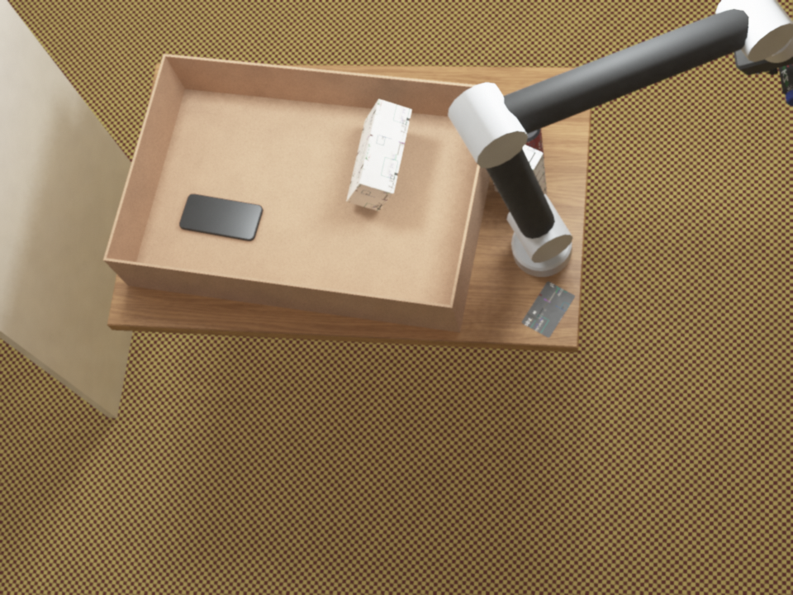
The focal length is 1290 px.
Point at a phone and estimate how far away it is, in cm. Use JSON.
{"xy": [221, 217], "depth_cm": 228.1}
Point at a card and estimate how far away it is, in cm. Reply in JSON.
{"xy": [548, 309], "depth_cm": 213.9}
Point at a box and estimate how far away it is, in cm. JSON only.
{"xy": [379, 155], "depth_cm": 217.2}
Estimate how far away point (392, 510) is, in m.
2.701
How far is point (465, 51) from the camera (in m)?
3.064
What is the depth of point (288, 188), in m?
2.290
